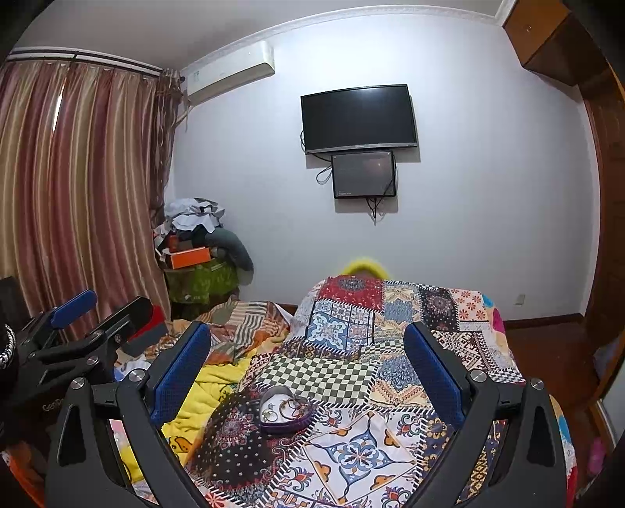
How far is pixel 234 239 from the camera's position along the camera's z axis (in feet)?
5.620

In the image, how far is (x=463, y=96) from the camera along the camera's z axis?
106.6 centimetres

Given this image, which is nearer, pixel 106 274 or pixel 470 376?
pixel 470 376

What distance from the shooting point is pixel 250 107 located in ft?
5.234

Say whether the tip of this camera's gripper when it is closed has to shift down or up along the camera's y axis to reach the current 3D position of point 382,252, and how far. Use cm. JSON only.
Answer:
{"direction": "up", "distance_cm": 7.5}

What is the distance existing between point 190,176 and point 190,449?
6.859 feet

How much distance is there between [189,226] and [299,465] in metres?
1.623

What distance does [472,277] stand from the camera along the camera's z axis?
4.471 ft

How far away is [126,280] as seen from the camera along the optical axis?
1433 mm

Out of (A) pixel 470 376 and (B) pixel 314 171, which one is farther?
(B) pixel 314 171

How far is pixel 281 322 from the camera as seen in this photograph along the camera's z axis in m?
1.147

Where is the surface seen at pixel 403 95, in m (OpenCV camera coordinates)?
(0.616, -1.020, 1.169)

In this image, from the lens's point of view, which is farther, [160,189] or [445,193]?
[160,189]

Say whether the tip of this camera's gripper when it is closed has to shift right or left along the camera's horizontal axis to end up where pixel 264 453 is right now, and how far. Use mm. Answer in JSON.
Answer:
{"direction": "left", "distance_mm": 65}

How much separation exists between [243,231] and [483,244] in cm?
176.3

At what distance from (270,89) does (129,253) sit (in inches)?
64.62

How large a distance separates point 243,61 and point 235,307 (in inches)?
70.94

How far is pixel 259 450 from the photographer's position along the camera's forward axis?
29.4 centimetres

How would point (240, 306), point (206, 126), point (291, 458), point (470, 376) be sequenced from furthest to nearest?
1. point (206, 126)
2. point (240, 306)
3. point (291, 458)
4. point (470, 376)

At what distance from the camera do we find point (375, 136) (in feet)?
4.286

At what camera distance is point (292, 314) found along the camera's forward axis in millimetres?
1162

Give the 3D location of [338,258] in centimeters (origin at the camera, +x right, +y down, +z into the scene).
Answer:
(23.4, 0.0, 166.2)

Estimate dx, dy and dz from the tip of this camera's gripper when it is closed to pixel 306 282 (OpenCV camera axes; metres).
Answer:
(0.010, 0.143, 1.666)

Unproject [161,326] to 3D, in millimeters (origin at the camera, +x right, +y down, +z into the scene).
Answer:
(-757, 362, 1082)

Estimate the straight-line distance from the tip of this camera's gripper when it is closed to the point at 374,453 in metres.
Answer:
0.338

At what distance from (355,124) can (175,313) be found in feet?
6.326

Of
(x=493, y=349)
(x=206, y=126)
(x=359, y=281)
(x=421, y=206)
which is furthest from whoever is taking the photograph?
(x=206, y=126)
